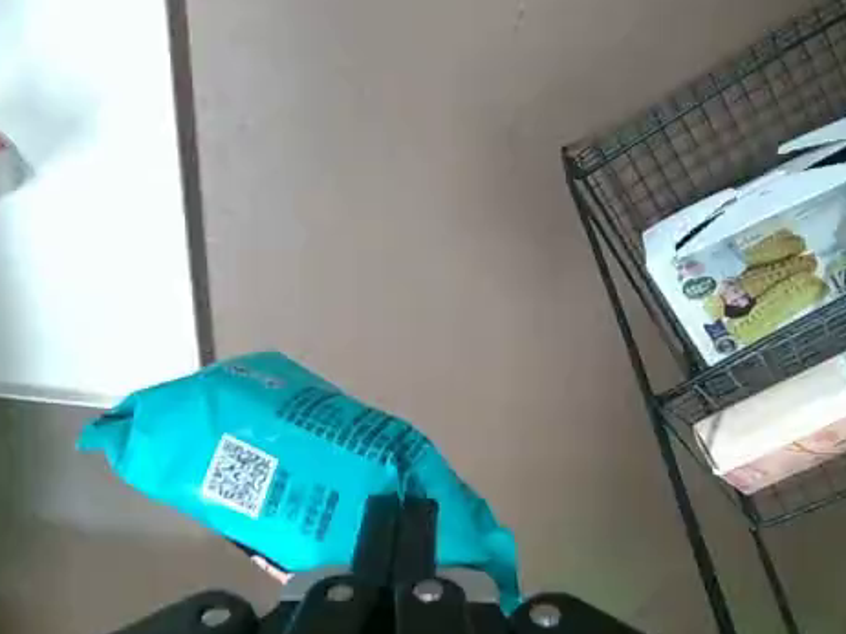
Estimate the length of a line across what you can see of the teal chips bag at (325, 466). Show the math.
Real size ≈ 4.0 cm
Endpoints: (274, 564), (360, 402)
Size in the image = √((360 - 274)² + (564 - 402)²) = 183 px
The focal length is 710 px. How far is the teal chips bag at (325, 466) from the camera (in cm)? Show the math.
Distance from the camera = focal length × real size / size in the image = 710 × 4.0 / 183 = 15.5 cm
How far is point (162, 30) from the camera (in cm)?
45.7
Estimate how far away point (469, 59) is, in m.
0.441
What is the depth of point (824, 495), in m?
0.548
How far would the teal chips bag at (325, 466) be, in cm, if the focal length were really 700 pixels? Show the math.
Distance from the camera = focal length × real size / size in the image = 700 × 4.0 / 183 = 15.3 cm
